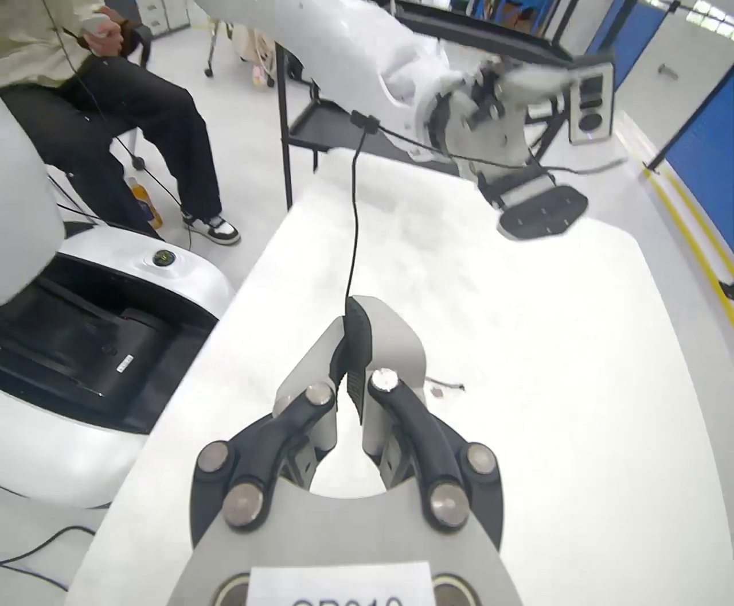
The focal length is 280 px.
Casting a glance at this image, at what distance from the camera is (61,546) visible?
62.2 centimetres

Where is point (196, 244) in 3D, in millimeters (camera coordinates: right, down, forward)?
(-645, -252, 1131)

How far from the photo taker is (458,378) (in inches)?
11.18

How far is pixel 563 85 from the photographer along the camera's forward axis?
0.656 feet

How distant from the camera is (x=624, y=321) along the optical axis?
0.338 metres

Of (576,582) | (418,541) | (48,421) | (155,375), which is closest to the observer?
(418,541)

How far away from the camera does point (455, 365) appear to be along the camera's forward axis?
291 mm

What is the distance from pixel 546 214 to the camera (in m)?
0.211

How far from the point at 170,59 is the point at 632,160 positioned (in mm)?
3947

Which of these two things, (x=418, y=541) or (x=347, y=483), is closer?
(x=418, y=541)

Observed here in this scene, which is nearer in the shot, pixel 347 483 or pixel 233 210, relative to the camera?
pixel 347 483

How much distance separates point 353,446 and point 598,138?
13.91 inches

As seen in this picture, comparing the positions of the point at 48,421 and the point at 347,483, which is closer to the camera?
the point at 347,483

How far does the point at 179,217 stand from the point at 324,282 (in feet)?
3.860

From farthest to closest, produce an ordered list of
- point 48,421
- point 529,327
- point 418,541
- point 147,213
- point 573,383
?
point 147,213 > point 48,421 > point 529,327 > point 573,383 > point 418,541

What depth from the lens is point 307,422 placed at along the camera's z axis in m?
0.073

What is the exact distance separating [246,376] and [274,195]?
1271 mm

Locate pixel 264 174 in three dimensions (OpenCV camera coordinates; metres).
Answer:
(-0.470, -0.693, 1.433)

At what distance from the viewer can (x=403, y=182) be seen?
46.0 centimetres

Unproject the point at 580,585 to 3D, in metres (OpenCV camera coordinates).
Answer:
(0.184, 0.222, 0.192)

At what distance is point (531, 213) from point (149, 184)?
1610mm

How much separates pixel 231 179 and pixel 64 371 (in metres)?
1.133

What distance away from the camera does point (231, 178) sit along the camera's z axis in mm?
1381
